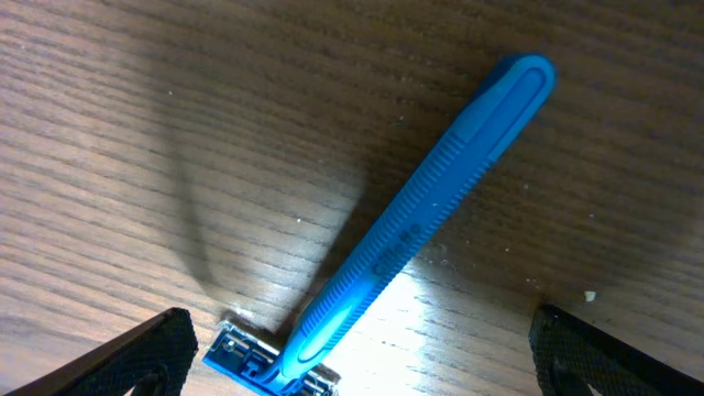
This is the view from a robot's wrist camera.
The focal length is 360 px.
Work out how far the gripper fingertips are from the blue razor at (x=402, y=241).
3.1 cm
